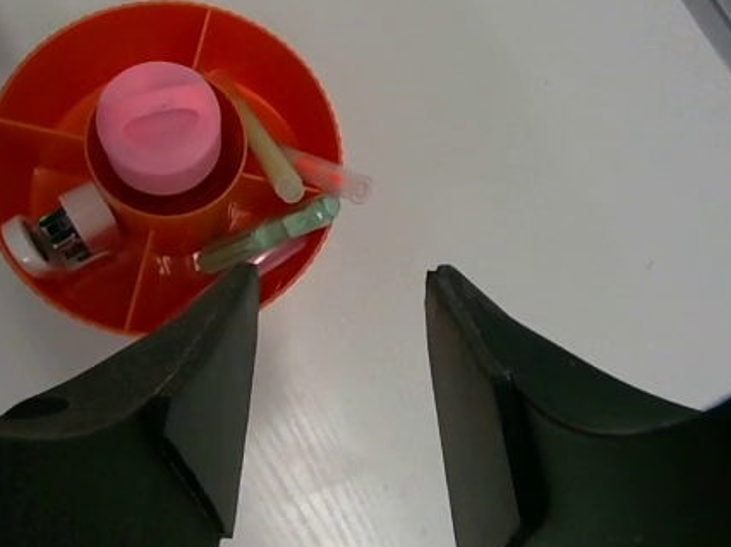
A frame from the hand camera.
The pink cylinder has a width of 4.1 centimetres.
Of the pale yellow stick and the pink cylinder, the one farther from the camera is the pale yellow stick.
